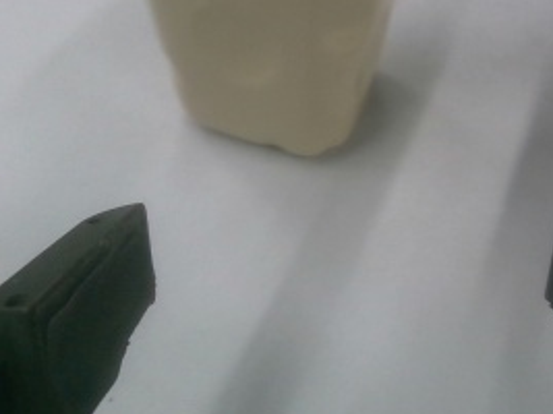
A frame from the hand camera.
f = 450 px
Estimate the distance from the camera to the spot at pixel (475, 400).
[1] 15.3 cm
[2] 3.9 cm
[3] 7.8 cm
[4] 30.3 cm
[1] 15.3 cm
How far does the spot at pixel (344, 121) sit from the spot at pixel (475, 400)?
[1] 11.4 cm
[2] 4.0 cm
[3] 8.0 cm
[4] 5.7 cm
[1] 11.4 cm
Judge whether the spot at pixel (42, 292) lies more than 5 cm away from the camera.
[1] No
[2] Yes
[2] Yes
What's the distance to the spot at pixel (539, 112) from the camera position?
[1] 61.5 cm
[2] 43.4 cm
[3] 21.6 cm
[4] 30.6 cm
[3] 21.6 cm
Depth reading at the spot at pixel (334, 119)?
[1] 31.4 cm
[2] 100.6 cm
[3] 17.5 cm
[4] 56.2 cm
[3] 17.5 cm
How far does the spot at pixel (21, 168) lie from the point of view of this shot?
[1] 20.2 cm
[2] 10.0 cm
[1] 20.2 cm
What distance is there between the spot at pixel (282, 253) and the spot at pixel (334, 119)?
[1] 3.1 cm
[2] 5.7 cm
[2] 5.7 cm
